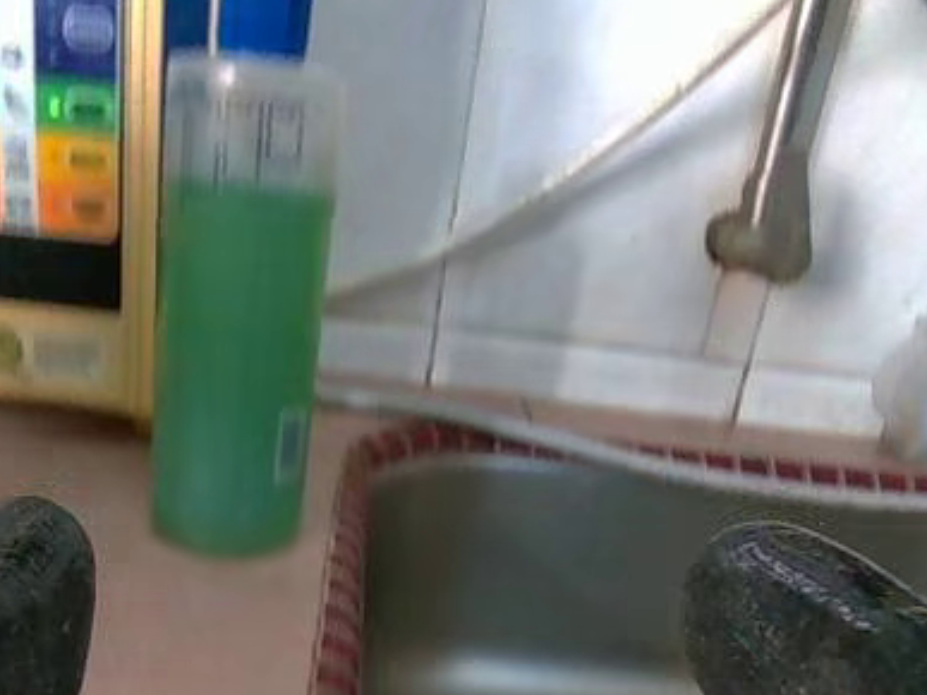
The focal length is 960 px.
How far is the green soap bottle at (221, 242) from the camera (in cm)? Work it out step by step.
True size ~ 5.7 cm
Opposite edges: (160, 239), (327, 249)
Apparent size = sqrt((327 - 160)**2 + (249 - 239)**2) = 167 px
Depth = focal length * true size / apparent size = 960 * 5.7 / 167 = 32.8 cm
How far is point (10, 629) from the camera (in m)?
0.077
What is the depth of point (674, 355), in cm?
58.3
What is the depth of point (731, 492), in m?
0.515
